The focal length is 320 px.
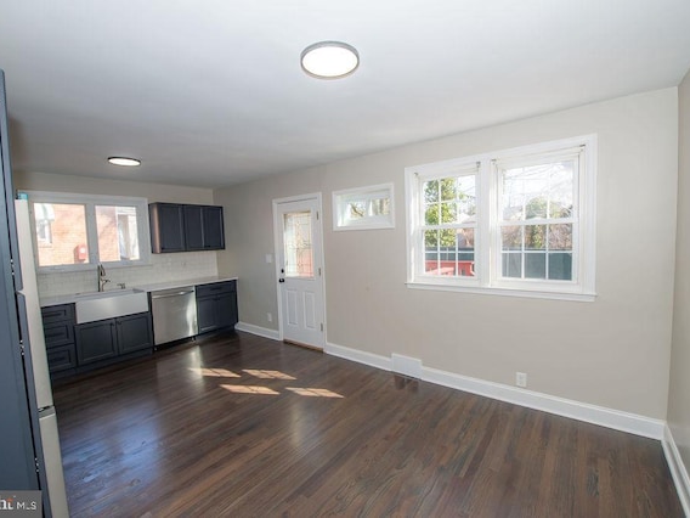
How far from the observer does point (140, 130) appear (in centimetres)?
267

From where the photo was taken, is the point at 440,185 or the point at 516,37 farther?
the point at 440,185

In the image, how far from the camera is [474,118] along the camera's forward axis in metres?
2.62

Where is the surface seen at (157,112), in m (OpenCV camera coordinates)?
(-1.37, -1.07, 2.31)

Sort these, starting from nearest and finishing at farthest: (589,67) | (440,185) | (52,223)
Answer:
(589,67), (440,185), (52,223)

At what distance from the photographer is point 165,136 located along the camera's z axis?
2.84m

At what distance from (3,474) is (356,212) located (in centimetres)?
338

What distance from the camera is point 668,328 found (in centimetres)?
220

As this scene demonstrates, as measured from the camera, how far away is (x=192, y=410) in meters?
2.89

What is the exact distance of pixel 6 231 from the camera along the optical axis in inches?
50.3

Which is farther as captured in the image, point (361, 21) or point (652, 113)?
point (652, 113)

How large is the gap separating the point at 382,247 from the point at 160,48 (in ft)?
8.64

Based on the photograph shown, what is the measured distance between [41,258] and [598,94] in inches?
236

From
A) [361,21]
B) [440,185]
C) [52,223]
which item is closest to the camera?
[361,21]

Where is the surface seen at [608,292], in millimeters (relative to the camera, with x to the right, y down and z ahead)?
(2004, 254, 2394)

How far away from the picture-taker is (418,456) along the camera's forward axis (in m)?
2.21

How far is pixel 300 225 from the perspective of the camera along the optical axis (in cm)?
459

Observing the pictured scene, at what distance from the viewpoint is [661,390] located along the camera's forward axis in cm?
226

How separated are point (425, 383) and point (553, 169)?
7.65ft

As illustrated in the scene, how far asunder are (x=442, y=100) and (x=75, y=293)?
502 centimetres

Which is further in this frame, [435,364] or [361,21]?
[435,364]

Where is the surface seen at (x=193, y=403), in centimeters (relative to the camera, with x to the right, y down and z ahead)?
(-144, 138, 303)

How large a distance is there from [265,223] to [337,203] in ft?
4.88
